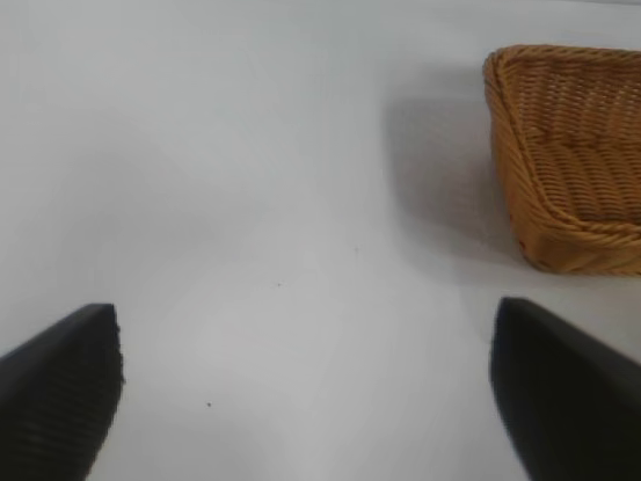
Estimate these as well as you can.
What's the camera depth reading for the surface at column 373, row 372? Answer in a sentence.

The distance between the lens and the surface at column 373, row 372 is 399 mm.

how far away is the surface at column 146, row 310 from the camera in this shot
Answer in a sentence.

The distance from the camera to the surface at column 146, row 310 comes out to 415 mm.

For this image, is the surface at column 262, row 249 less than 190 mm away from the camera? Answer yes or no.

No.

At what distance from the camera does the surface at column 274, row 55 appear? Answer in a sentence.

In this image, the depth of the surface at column 274, row 55 is roughly 599 mm.

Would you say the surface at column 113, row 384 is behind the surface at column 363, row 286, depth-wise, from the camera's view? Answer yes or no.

No.

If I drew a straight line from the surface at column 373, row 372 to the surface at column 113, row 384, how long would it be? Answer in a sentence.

A straight line from the surface at column 373, row 372 to the surface at column 113, row 384 would be 295 mm long.

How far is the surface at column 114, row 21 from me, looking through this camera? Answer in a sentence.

The z-distance from the camera to the surface at column 114, row 21 is 613 mm.

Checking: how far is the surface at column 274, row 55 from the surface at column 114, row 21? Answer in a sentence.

distance from the surface at column 274, row 55 to the surface at column 114, row 21 is roughly 172 mm

